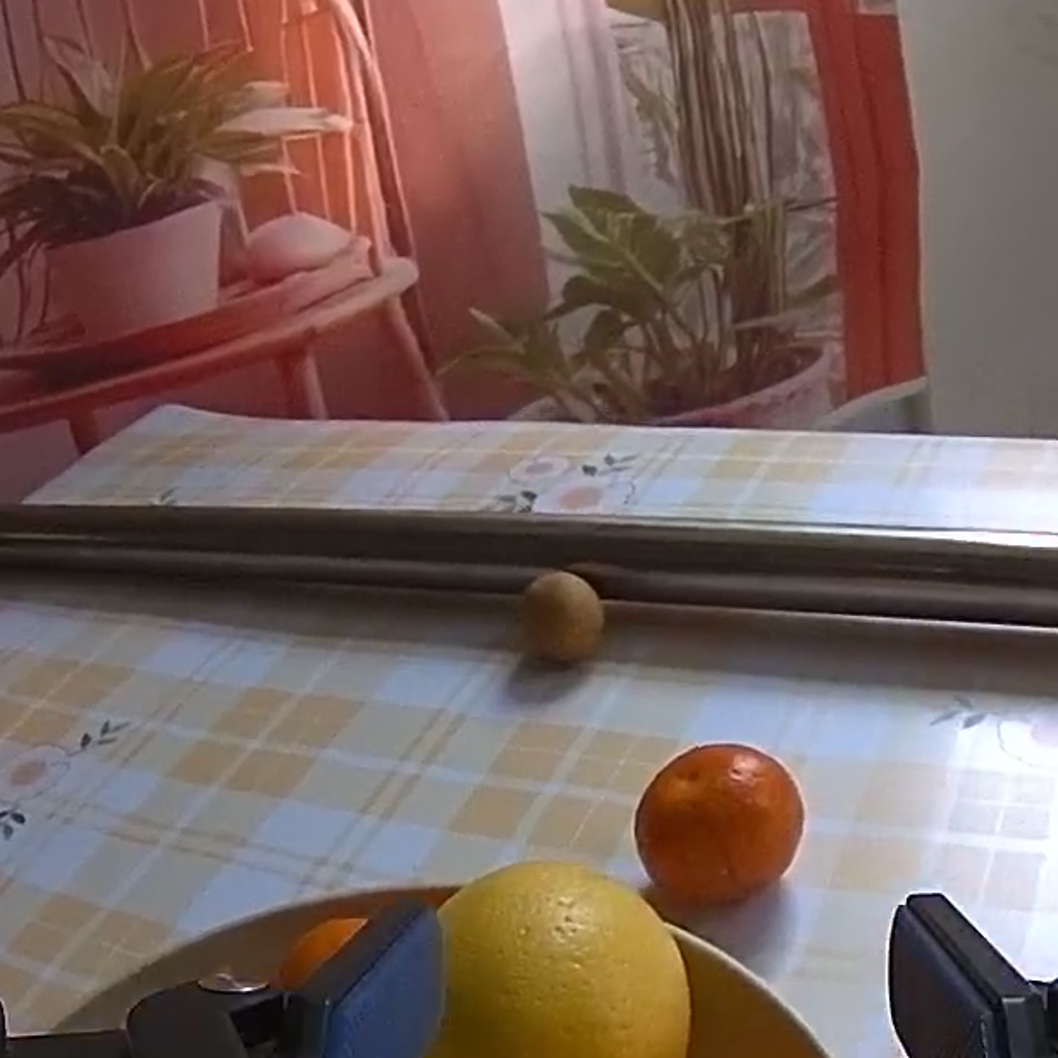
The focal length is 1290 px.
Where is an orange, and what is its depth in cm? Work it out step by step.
Position in the image: (721, 819)
Edge pixels: (642, 860), (795, 784)
Size in pixels = √((795 - 642)² + (860 - 784)²) = 171 px
Actual size ≈ 3.9 cm
Depth = focal length · actual size / size in pixels = 1290 · 3.9 / 171 = 29.4 cm
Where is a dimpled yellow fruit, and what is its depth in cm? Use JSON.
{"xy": [558, 1053], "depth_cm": 21.0}
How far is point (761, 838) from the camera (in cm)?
28.5
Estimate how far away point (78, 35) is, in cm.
81.1
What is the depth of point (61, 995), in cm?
29.9
